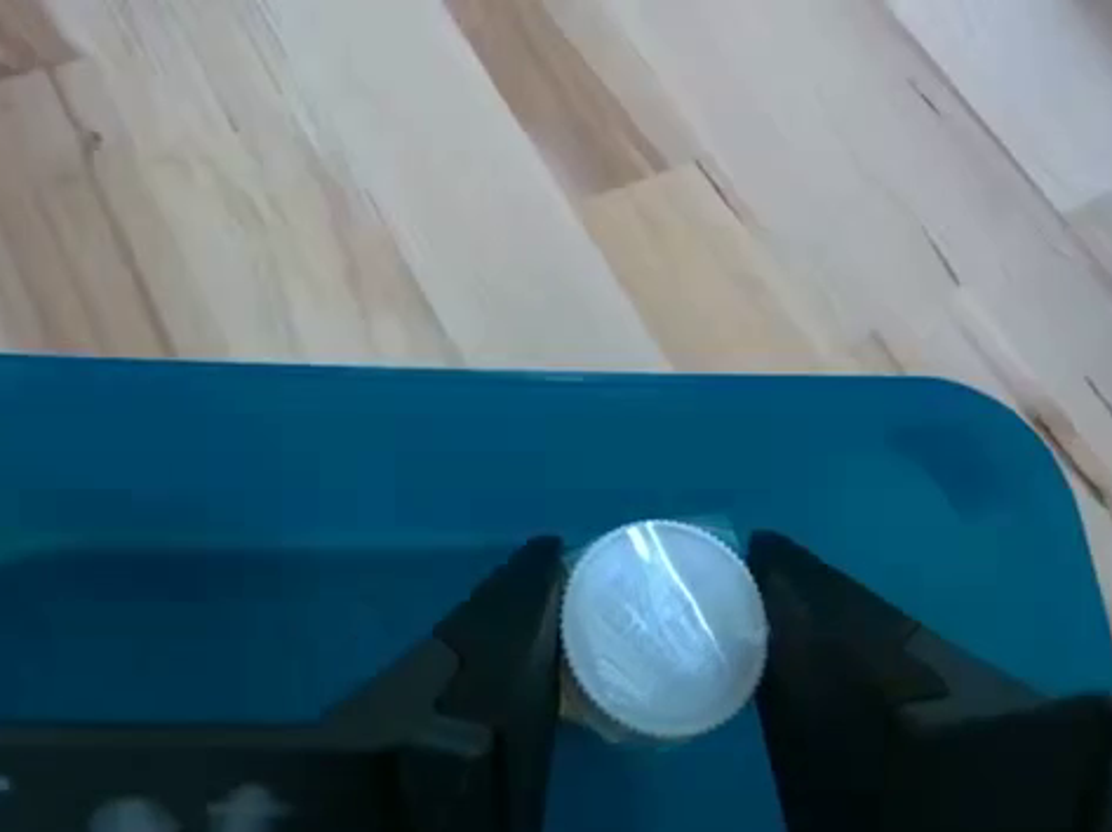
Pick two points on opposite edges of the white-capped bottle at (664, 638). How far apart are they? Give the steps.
Actual size ≈ 2.8 cm
Endpoints: (664, 520), (664, 743)
Apparent size = 743 − 520 = 223 px
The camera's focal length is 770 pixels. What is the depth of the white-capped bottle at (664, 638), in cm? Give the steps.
Distance = focal length × actual size / apparent size = 770 × 2.8 / 223 = 9.7 cm
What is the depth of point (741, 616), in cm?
9.8
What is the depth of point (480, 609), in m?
0.081
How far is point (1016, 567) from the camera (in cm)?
10.9
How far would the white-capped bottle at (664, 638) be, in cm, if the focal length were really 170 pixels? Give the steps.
Distance = focal length × actual size / apparent size = 170 × 2.8 / 223 = 2.1 cm
